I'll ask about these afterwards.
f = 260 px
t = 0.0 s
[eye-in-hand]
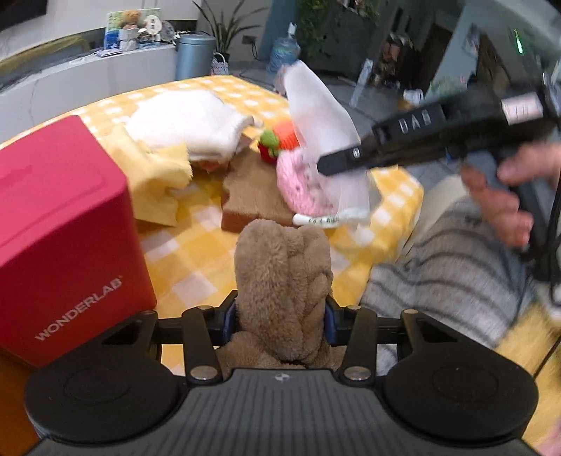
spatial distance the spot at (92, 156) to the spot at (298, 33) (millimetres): 2782
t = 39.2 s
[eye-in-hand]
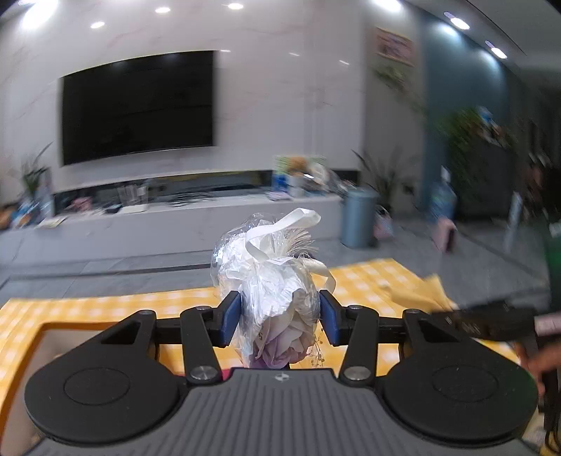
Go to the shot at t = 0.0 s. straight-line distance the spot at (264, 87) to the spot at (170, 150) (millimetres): 1918
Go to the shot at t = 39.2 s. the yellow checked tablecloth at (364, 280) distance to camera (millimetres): 595
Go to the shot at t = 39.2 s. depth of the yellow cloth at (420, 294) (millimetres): 519
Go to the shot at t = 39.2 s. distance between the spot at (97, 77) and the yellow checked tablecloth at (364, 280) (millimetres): 1887
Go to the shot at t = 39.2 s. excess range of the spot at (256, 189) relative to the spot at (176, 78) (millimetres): 527
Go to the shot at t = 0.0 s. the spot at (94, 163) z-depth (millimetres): 103
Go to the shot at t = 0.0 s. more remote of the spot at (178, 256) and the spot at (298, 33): spot at (298, 33)
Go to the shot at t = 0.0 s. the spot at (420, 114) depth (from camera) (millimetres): 134
